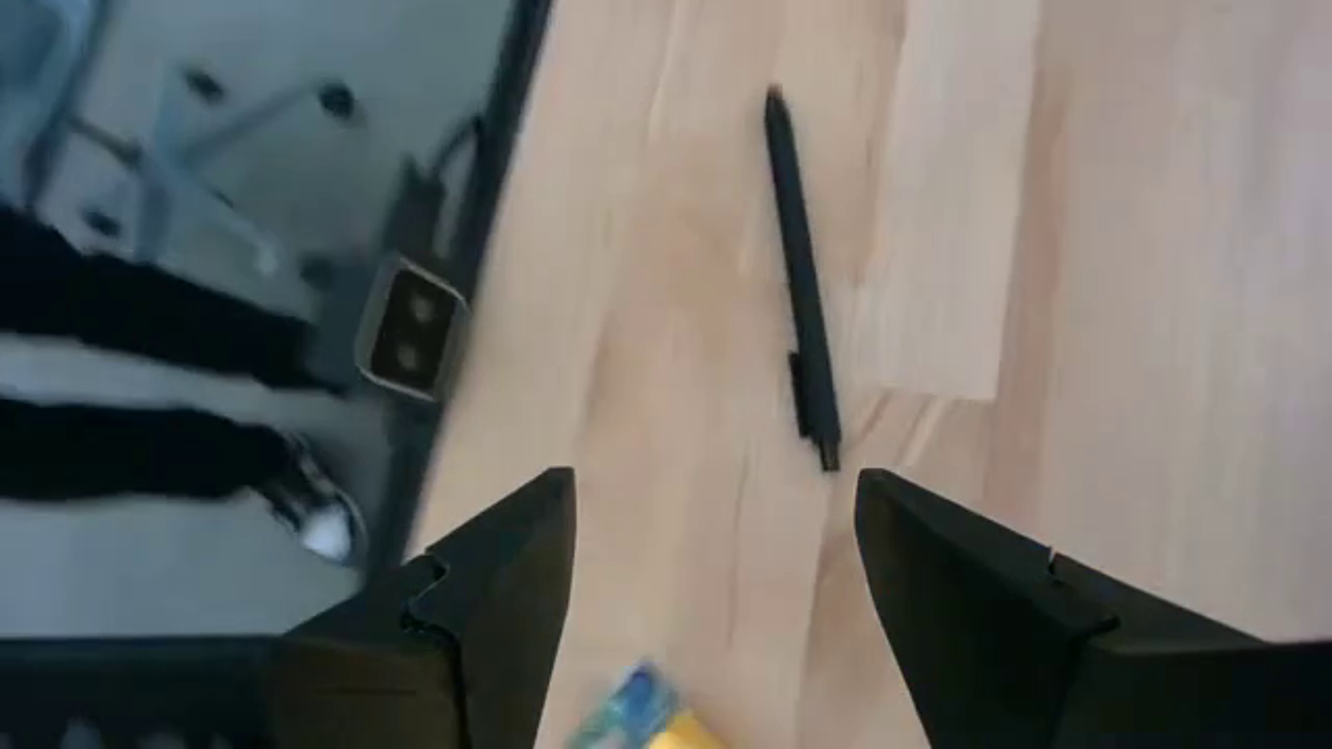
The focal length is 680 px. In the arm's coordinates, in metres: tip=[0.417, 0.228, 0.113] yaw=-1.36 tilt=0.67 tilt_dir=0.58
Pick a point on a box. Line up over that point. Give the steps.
Box: at (646, 714)
Going straight down, the gripper lands at: (791, 525)
Error right in the image ≈ -0.048 m
Error up in the image ≈ -0.060 m
Image right, in the arm's axes = (cos(yaw), sin(yaw)) = (cos(-1.36), sin(-1.36)) = (0.209, -0.978)
Image up, in the arm's axes = (-sin(yaw), cos(yaw)) = (0.978, 0.209)
Move = error right × image right + error up × image up = -0.048 × (0.209, -0.978) + (-0.060) × (0.978, 0.209) = (-0.069, 0.034) m
Goal = tip + move = (0.417, 0.228) + (-0.069, 0.034) = (0.348, 0.262) m
Distance to move = √((-0.069)² + 0.034²) = 0.077 m
Already lined up (within 0.02 m)? 0.077 ≥ 0.02, so no
